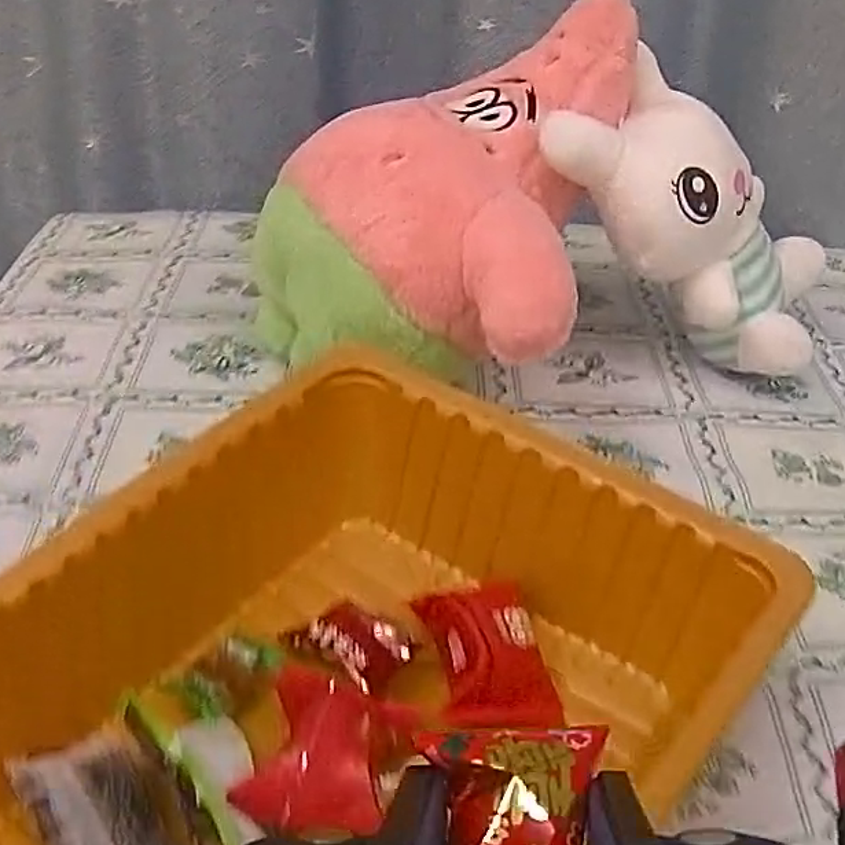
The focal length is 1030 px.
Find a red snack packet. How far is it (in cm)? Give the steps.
Location: (482, 631)
Endpoints: (446, 674), (537, 648)
Size in the image = √((537 - 446)² + (674 - 648)²) = 95 px
True size ≈ 3.4 cm
Distance = focal length · true size / size in the image = 1030 · 3.4 / 95 = 36.9 cm
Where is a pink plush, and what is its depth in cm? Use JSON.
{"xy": [437, 190], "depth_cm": 44.9}
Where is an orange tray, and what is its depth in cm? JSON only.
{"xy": [368, 482], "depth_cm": 42.2}
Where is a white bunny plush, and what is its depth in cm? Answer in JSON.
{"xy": [673, 184], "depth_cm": 48.2}
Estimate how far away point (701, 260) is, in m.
0.51
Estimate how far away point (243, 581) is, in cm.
38.6
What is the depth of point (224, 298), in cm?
57.7
